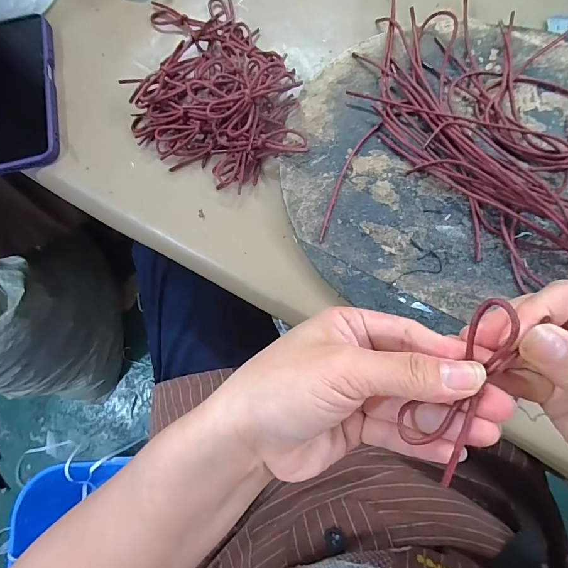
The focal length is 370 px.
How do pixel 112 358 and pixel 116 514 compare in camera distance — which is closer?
pixel 116 514

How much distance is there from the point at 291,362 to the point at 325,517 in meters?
0.206

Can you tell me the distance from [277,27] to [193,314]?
0.291 meters

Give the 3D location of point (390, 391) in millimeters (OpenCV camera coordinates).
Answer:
(44, 44, 153)

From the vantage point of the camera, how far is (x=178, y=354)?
1.270 feet

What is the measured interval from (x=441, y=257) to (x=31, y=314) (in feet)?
2.300

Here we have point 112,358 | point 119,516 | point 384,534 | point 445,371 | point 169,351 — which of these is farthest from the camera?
point 112,358

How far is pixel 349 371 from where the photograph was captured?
0.151 m

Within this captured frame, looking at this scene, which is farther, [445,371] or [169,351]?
[169,351]

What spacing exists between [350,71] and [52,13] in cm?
30.8

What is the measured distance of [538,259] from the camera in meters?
0.279

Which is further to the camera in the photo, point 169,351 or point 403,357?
point 169,351

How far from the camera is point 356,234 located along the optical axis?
29.3cm

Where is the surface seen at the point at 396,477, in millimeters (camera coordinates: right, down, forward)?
(97, 165, 317)

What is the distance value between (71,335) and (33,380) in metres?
0.129

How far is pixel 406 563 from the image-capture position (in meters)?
0.249

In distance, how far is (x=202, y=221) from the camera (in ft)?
1.053

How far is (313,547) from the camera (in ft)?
0.922

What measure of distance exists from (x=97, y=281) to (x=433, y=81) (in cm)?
75.3

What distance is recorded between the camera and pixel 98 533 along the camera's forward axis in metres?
0.178

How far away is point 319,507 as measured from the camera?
30.6 centimetres

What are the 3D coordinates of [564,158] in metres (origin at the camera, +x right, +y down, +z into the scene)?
(0.211, -0.095, 0.277)

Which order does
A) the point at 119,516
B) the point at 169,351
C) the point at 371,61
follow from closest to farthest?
1. the point at 119,516
2. the point at 371,61
3. the point at 169,351
